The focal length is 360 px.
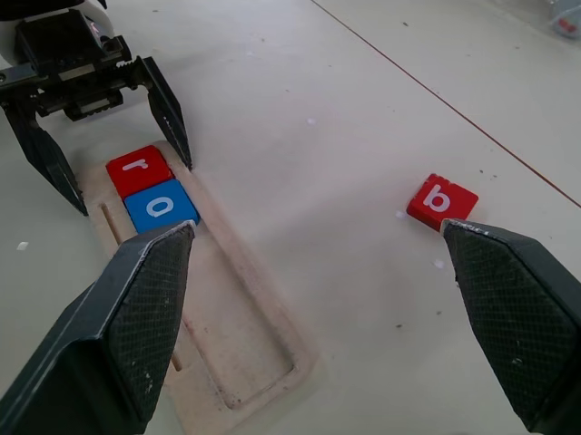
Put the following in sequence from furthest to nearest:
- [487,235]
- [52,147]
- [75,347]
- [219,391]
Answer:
[52,147] > [219,391] > [487,235] > [75,347]

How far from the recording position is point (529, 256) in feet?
0.23

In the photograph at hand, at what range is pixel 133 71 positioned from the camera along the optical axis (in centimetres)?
22.1

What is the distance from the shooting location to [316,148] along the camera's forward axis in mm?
219

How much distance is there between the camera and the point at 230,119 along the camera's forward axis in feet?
0.76

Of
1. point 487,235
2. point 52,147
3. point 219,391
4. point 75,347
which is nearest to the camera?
point 75,347

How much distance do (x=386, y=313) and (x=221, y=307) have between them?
75 mm

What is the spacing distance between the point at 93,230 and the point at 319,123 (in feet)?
0.48

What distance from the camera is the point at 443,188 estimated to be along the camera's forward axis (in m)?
0.19

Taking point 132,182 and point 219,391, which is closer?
point 219,391

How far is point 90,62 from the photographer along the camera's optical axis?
0.635 feet

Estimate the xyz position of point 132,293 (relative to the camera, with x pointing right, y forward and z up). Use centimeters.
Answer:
(-2.8, 6.4, -1.4)

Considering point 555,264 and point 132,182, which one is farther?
point 132,182

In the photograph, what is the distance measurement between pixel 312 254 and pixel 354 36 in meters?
0.21

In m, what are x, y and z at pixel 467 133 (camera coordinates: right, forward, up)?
(0.117, 0.227, 0.054)

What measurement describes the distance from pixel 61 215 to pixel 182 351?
10.4cm

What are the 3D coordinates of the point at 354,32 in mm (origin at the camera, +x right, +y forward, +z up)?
(58, 296, 155)

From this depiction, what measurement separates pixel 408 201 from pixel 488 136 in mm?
82

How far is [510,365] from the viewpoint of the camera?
72 mm

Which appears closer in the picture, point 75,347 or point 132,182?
point 75,347

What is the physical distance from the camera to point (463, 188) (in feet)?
0.64

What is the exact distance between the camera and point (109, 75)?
0.22 metres
